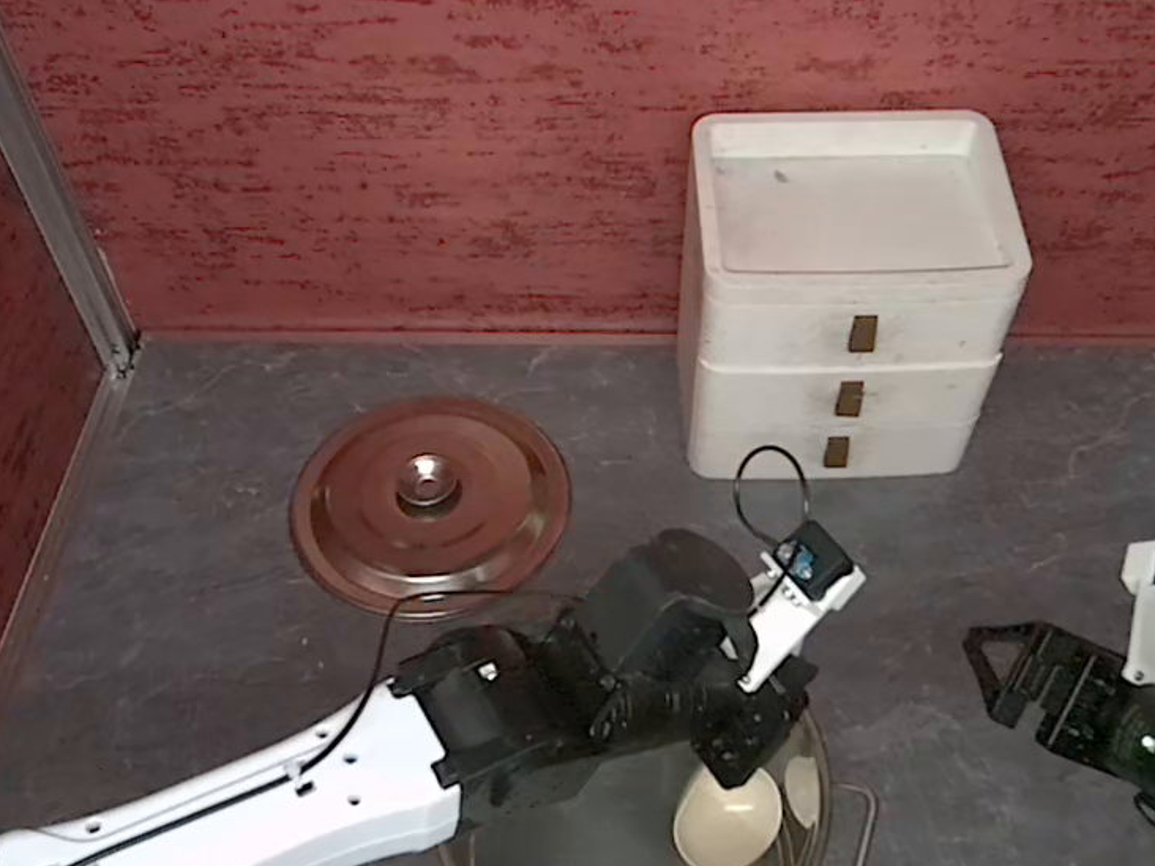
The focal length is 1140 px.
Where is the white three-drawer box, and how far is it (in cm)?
(854, 286), 93.5 cm
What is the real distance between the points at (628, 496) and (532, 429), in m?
0.124
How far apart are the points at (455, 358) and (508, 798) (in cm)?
76.8
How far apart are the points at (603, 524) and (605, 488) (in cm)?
4.8
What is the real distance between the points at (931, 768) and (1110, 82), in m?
0.627
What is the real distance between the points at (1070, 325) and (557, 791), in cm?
95.8
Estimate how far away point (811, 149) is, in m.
1.044
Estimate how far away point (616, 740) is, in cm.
55.9
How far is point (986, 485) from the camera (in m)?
1.121
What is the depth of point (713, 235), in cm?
95.9
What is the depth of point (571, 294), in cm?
122.3
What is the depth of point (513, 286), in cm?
121.7
